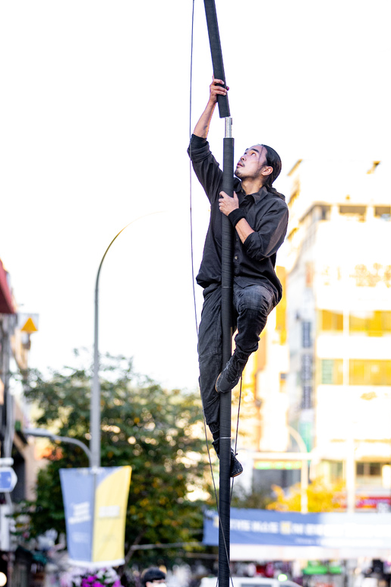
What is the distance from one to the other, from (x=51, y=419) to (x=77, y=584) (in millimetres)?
12252

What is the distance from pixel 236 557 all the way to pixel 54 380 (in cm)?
1276

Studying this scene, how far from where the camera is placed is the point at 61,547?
49822 mm

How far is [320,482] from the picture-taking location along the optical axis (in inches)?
2706

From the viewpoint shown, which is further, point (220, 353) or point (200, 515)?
point (200, 515)

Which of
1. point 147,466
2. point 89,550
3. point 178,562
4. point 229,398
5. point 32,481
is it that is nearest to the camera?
point 229,398

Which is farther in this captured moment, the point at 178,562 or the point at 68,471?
the point at 178,562

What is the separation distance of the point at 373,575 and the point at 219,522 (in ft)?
162

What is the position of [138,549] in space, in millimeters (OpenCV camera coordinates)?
(-1721, 7723, 37939)

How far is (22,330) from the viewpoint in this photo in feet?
116

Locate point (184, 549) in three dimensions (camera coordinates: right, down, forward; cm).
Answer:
(-36, 866, 4255)

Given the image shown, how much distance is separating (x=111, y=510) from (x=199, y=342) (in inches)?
665

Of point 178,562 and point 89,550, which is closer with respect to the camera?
point 89,550

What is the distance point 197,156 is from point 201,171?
0.09 m

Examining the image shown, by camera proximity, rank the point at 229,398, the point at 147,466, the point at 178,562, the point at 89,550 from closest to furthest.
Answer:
1. the point at 229,398
2. the point at 89,550
3. the point at 147,466
4. the point at 178,562

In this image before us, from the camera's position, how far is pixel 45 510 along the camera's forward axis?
36.8 meters

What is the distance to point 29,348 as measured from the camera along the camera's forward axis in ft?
238

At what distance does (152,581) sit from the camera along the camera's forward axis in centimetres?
1301

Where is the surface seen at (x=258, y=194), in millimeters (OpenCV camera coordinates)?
(342, -539, 6772)

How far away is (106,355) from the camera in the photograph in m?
37.1

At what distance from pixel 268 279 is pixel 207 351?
51 cm

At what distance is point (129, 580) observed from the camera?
135 feet

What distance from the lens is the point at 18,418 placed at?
50976 millimetres
